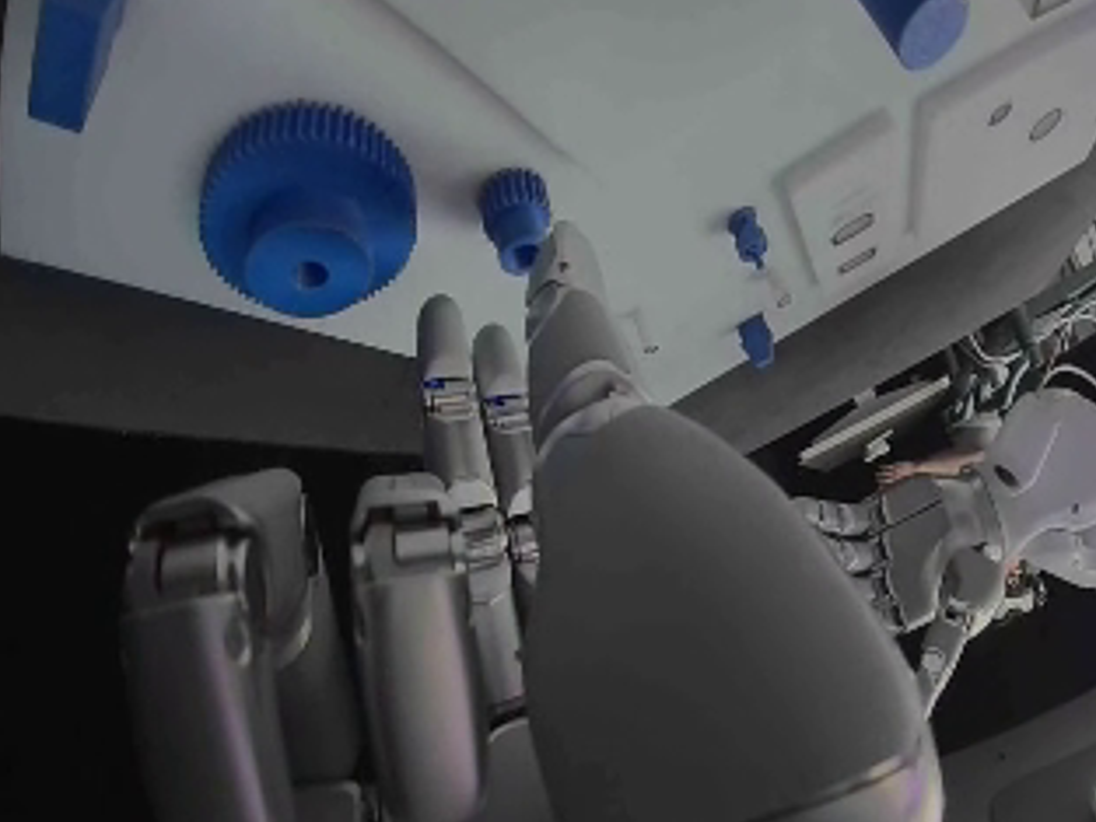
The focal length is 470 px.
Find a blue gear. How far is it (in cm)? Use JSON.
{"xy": [313, 211], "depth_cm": 9.8}
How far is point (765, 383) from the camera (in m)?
0.44
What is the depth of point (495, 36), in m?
0.09
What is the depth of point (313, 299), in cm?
11.6
